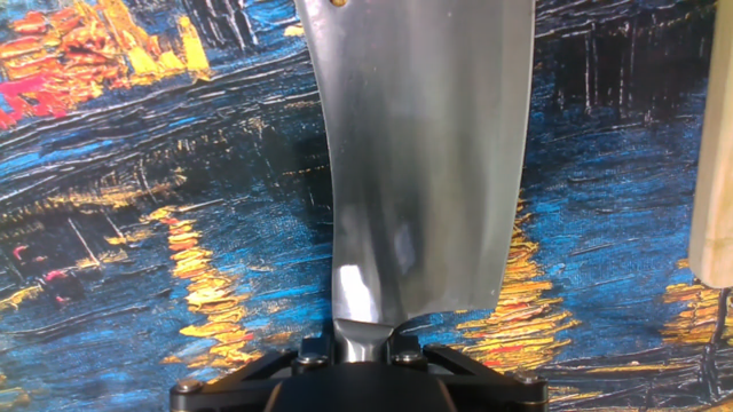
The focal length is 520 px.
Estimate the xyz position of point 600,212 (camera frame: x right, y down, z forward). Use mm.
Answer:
(107, 5, 241)

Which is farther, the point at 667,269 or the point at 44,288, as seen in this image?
the point at 667,269

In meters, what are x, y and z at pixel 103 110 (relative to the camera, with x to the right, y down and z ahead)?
(-0.100, -0.034, 0.194)

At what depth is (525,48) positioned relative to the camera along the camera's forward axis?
0.639 ft

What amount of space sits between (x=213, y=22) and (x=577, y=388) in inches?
10.65

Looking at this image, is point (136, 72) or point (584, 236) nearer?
point (136, 72)

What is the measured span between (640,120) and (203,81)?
0.587ft

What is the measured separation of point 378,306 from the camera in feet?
0.76

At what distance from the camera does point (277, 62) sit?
19.3cm

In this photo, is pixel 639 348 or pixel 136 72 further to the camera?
pixel 639 348

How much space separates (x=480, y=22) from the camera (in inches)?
7.10

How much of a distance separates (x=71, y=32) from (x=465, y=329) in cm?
21.1

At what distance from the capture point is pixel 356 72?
0.596 ft

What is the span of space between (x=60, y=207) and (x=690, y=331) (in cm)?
31.8

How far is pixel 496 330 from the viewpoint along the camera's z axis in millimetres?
271

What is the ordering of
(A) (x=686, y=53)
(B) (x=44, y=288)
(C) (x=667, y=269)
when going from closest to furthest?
1. (A) (x=686, y=53)
2. (B) (x=44, y=288)
3. (C) (x=667, y=269)

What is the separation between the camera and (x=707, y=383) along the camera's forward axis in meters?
0.31

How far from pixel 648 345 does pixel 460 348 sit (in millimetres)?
107

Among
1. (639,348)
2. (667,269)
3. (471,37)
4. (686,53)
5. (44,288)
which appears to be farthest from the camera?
(639,348)

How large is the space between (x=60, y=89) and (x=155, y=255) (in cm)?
7.7

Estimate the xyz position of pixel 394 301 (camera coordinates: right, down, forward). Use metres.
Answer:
(0.011, 0.045, 0.230)

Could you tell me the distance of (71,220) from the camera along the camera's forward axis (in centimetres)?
21.5

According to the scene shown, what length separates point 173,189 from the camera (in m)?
0.21
